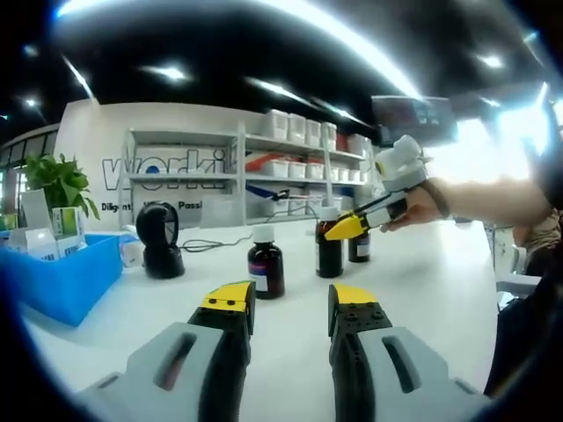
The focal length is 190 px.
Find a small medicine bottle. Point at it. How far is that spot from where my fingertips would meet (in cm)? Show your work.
Where the fingertips would meet: at (282, 284), depth ≈ 12.4 cm
Small medicine bottle: at (265, 257), depth ≈ 22.8 cm
Forward = object depth − fingertip depth = 22.8 − 12.4 = 10.4 cm
Right of the fingertips ≈ -2.4 cm
Down from the fingertips ≈ 0.6 cm
Straight-line distance = √(forward² + right² + down²) = √(10.4² + (-2.4)² + 0.6²) = 10.7 cm
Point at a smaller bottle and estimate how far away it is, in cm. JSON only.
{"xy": [358, 245], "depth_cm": 34.2}
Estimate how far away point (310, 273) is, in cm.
31.9
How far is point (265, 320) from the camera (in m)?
0.183
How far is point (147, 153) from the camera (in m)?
1.166
